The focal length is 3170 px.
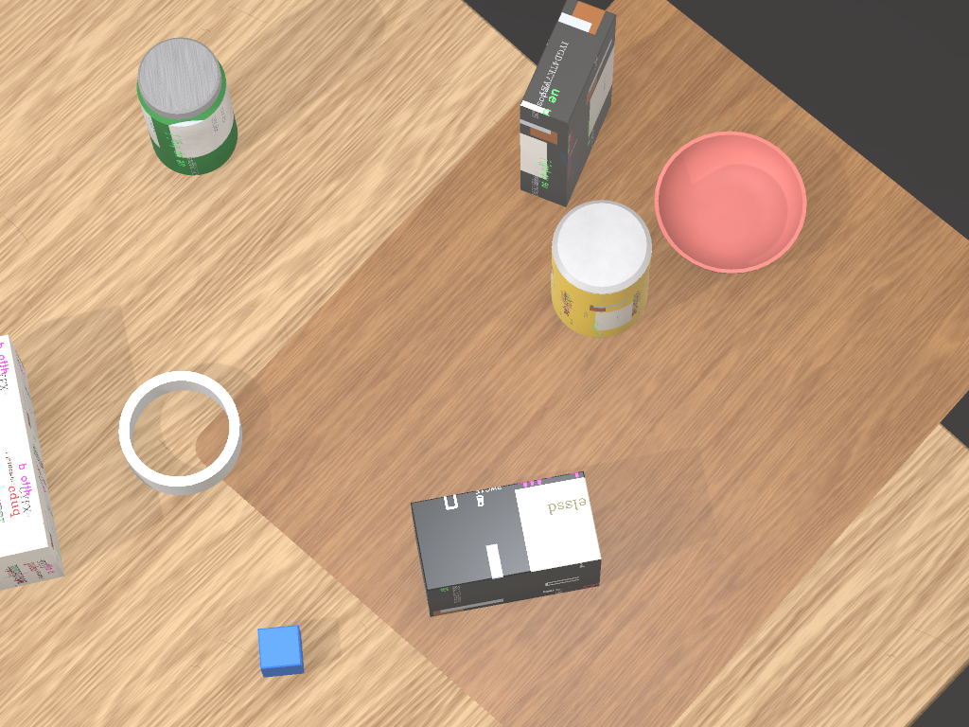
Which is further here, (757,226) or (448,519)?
(757,226)

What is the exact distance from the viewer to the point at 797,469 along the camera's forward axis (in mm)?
2400

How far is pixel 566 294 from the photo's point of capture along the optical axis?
2.37 meters

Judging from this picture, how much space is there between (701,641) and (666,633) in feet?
0.09

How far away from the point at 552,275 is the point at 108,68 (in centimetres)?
40.6

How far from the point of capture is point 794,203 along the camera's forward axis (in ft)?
8.03

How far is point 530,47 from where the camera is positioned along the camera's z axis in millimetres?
3230

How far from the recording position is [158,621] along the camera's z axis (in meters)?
2.37

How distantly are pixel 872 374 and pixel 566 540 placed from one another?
0.960 ft

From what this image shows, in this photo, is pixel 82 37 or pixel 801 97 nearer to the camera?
pixel 82 37

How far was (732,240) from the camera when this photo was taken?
245.4 cm

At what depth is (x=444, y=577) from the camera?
229.4 cm

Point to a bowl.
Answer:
(731, 202)

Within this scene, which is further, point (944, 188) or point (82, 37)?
point (944, 188)

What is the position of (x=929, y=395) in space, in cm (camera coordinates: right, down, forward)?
(33.9, 2.4, 241.7)

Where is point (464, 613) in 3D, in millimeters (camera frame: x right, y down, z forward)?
(-15, 187, 2369)

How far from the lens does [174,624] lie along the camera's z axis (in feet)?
7.78

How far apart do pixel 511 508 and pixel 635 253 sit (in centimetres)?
21.1
